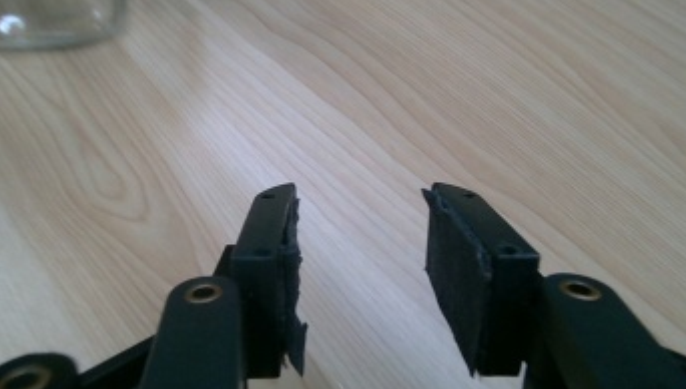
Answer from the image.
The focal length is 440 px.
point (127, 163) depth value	6.9 in
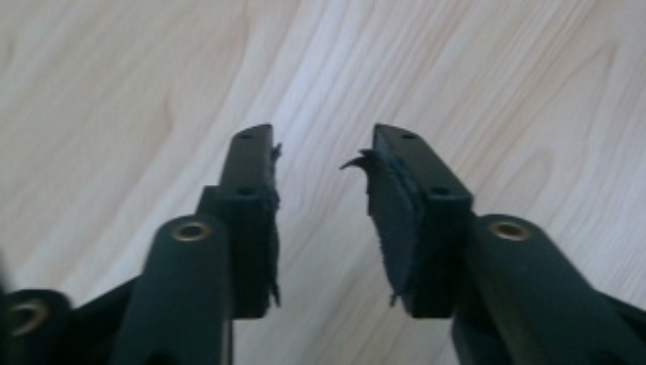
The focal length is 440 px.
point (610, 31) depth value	6.5 in
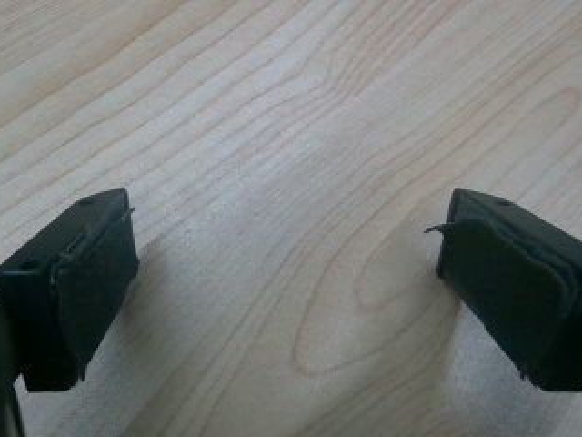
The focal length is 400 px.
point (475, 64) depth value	5.5 in
